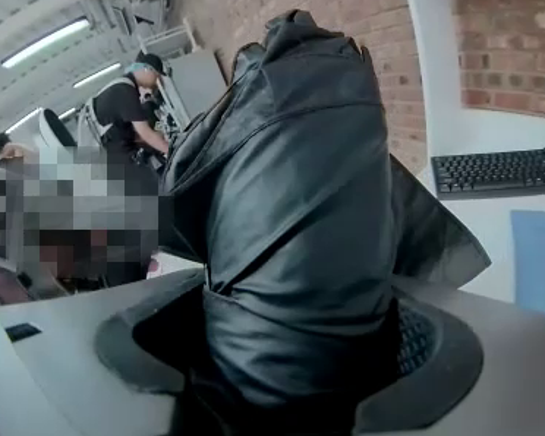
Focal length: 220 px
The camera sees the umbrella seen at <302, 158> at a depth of 7.7 centimeters.
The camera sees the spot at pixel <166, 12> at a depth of 220.0 centimeters.
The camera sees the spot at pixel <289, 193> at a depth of 7.8 centimeters.
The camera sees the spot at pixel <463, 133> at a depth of 50.2 centimeters.
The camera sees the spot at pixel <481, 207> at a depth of 34.1 centimeters.
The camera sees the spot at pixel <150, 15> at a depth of 208.6 centimeters.
